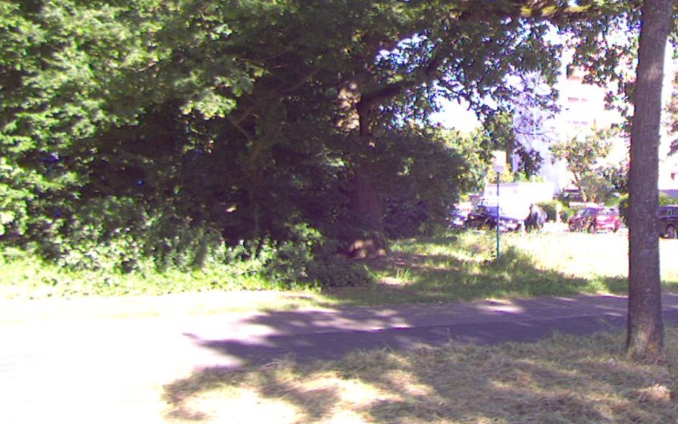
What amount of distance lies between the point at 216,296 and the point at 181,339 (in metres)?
2.83

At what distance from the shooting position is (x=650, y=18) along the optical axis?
7.23 metres

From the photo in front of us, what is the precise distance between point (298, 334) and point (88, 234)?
732cm

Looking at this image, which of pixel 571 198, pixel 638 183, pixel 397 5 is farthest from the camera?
pixel 571 198

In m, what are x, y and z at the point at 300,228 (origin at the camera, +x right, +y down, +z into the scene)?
(-0.63, 0.29, 15.25)

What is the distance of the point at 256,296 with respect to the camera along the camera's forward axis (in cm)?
1148

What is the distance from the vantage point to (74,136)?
17.9 meters

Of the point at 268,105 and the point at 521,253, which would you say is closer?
the point at 268,105

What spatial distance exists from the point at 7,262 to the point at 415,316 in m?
7.05

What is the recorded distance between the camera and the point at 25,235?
17277mm

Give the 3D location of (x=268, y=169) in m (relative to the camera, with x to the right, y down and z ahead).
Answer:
(-1.21, -0.73, 15.60)

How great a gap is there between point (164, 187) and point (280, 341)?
358 inches

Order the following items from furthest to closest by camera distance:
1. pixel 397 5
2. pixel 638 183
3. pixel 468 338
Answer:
1. pixel 397 5
2. pixel 468 338
3. pixel 638 183

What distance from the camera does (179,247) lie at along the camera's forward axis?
13.6 metres

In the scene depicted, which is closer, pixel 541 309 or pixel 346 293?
pixel 541 309

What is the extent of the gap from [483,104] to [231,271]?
601cm

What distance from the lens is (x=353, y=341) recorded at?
28.1 ft

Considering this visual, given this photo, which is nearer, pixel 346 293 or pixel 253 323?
pixel 253 323

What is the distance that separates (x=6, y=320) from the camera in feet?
31.9

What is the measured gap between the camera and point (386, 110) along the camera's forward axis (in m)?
18.9

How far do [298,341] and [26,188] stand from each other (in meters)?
9.64

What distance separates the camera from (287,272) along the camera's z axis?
558 inches

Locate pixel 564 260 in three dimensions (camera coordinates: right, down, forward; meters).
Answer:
(4.68, 0.96, 17.25)
